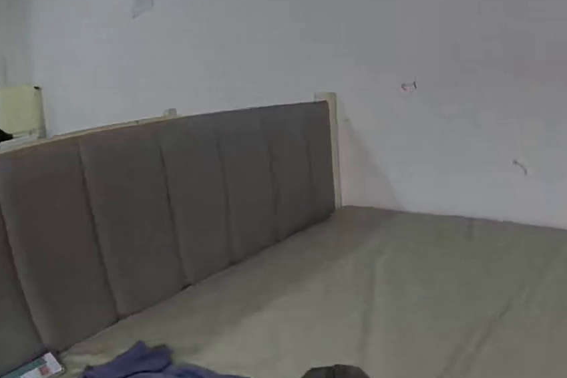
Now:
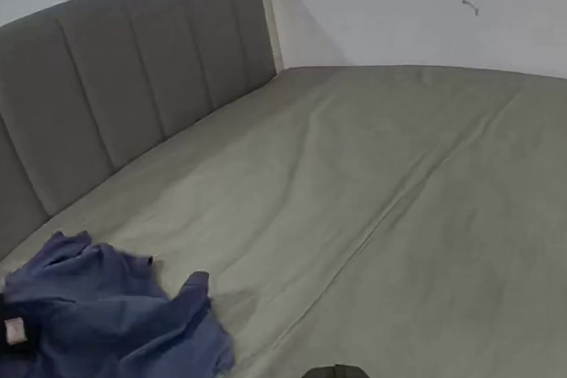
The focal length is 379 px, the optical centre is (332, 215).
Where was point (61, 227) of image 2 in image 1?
[139, 335]
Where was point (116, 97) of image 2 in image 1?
[198, 218]
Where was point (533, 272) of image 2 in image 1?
out of view
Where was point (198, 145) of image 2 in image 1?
[270, 277]
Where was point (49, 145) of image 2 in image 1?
[132, 252]
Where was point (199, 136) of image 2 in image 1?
[269, 266]
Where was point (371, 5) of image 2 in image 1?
[430, 156]
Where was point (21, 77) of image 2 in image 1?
[116, 184]
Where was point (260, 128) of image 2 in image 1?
[329, 269]
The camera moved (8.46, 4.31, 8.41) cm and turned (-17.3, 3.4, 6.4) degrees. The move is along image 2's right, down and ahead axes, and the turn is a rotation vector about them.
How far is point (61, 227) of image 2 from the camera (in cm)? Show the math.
Match in image 1: (139, 335)
Lens distortion: too large to triangulate
Depth ≈ 53.8 cm
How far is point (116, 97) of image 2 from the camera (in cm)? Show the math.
Match in image 1: (198, 218)
Lens distortion: too large to triangulate
Depth ≈ 65.4 cm
